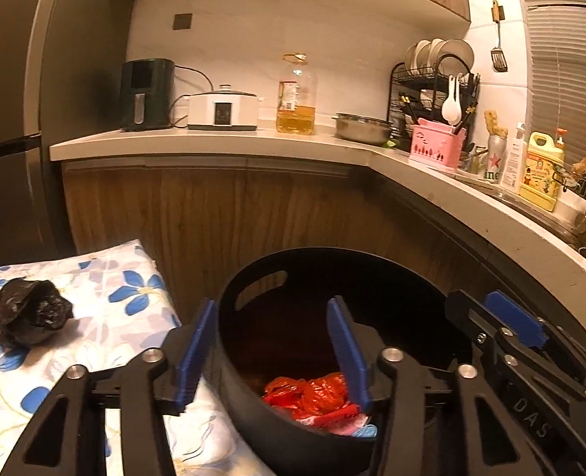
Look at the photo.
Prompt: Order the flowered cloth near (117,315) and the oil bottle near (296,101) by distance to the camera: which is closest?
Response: The flowered cloth is nearer.

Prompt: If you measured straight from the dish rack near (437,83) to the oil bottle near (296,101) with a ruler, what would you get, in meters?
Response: Straight line: 0.576 m.

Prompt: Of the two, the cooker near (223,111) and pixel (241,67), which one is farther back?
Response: The farther one is pixel (241,67).

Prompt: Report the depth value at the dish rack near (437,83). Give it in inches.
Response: Approximately 31.6 in.

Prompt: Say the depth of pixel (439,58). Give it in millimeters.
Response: The depth is 756 mm.

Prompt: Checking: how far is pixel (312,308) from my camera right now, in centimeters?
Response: It's 33.0 cm away.

